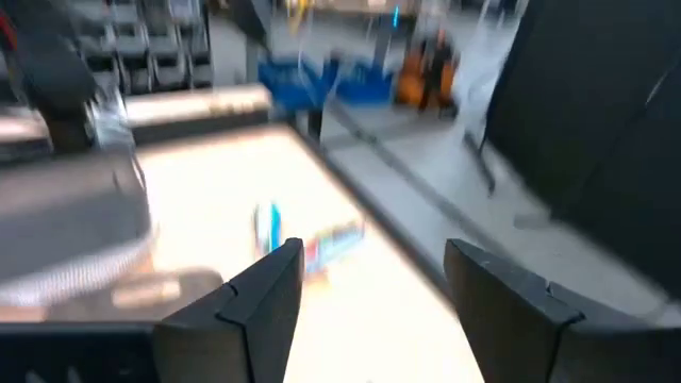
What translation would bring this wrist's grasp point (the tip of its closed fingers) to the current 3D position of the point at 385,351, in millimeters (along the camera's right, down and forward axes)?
(36, 154, 267)

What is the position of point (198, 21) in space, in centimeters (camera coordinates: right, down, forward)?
(-82.4, -98.3, 195.0)

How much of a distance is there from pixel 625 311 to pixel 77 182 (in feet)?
6.66

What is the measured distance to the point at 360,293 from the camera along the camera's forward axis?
433mm

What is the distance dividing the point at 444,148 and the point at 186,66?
178.1 cm

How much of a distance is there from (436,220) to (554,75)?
3.588 feet

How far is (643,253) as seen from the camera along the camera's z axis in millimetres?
1554

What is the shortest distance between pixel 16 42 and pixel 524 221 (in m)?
2.11

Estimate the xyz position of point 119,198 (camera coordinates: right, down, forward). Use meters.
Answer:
(-0.250, 0.005, 0.382)

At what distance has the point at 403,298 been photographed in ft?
1.42

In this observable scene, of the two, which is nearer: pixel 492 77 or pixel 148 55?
pixel 148 55

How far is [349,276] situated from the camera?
45.1 cm

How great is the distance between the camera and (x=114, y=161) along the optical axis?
47.2 centimetres

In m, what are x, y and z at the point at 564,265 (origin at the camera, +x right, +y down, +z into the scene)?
(1.108, 0.357, 1.707)

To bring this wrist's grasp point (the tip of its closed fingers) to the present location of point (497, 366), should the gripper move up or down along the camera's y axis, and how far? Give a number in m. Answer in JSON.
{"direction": "down", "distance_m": 0.021}

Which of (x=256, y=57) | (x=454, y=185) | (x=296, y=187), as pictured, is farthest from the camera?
(x=256, y=57)

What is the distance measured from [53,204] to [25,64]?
0.18m

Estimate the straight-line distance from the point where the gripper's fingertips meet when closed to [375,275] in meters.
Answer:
0.36

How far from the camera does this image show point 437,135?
8.617 feet

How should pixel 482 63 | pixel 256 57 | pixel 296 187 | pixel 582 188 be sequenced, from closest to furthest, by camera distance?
pixel 296 187
pixel 582 188
pixel 256 57
pixel 482 63

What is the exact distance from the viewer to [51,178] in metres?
0.45

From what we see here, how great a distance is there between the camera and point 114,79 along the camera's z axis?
1.90 m

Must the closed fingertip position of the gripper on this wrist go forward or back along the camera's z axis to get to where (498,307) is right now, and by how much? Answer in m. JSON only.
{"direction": "back", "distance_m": 0.033}

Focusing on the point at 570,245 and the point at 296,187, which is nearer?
the point at 296,187

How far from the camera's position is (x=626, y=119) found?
157.2 cm

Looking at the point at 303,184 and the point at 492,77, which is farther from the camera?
the point at 492,77

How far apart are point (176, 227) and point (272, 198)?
5.74 inches
